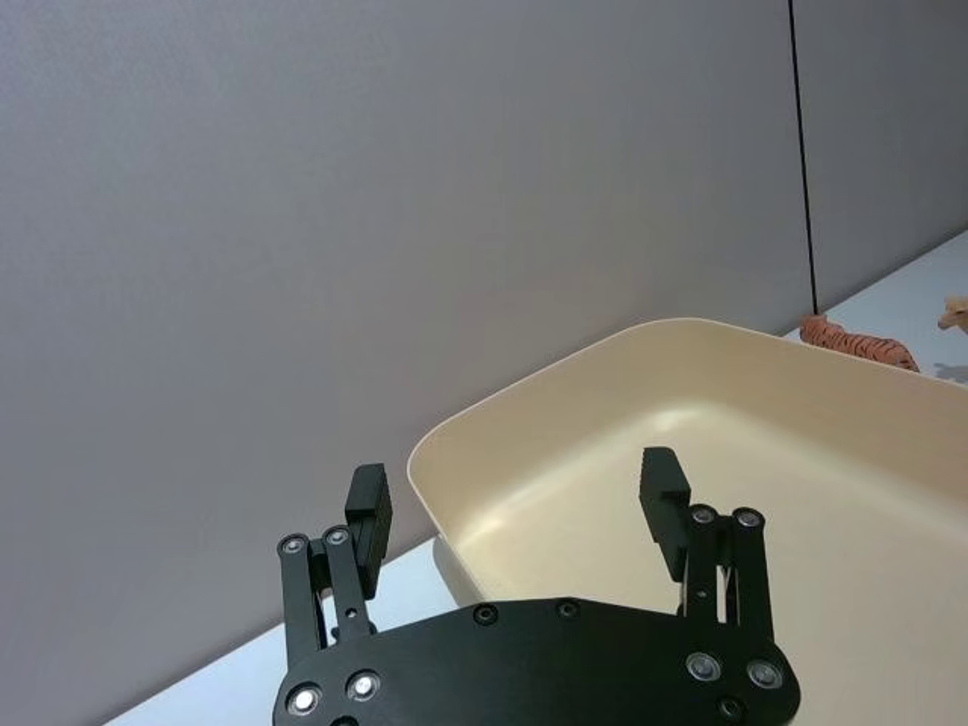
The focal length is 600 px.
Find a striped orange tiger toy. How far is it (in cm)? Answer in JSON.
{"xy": [822, 333], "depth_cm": 43.2}
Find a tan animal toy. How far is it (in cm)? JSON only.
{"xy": [956, 306], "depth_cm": 39.3}
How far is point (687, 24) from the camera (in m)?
0.41
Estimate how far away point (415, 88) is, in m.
0.34
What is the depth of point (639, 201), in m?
0.43
